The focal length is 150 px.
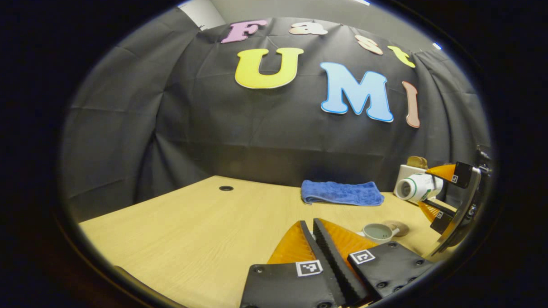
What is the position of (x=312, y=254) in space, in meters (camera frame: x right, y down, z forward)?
(0.025, 0.075, 0.069)

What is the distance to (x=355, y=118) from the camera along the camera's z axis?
1.909 feet

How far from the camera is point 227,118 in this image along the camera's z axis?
2.155 ft

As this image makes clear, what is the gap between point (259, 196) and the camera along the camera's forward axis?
51.4 centimetres

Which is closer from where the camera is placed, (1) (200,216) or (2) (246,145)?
(1) (200,216)

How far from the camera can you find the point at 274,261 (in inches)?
2.55

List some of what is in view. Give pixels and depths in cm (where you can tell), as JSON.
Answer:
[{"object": "white box", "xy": [407, 171]}, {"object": "teapot", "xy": [378, 232]}, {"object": "bottle", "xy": [419, 187]}, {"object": "wooden table", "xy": [188, 229], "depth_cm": 23.2}, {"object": "folded blue cloth", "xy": [342, 193], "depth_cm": 49.7}]

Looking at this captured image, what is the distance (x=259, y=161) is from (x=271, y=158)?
0.059 meters

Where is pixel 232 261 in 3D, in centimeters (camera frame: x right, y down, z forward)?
(-7.0, 20.4, 16.9)

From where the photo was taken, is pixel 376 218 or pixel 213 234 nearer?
pixel 213 234

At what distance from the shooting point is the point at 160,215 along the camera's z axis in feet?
0.825

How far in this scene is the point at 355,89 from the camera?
22.49 inches

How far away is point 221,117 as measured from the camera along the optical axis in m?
0.657

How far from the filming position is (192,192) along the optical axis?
447mm

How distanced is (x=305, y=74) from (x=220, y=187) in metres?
0.735

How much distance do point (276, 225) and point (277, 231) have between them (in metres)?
0.028

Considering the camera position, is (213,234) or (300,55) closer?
(213,234)

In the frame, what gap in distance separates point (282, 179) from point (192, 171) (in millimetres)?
511
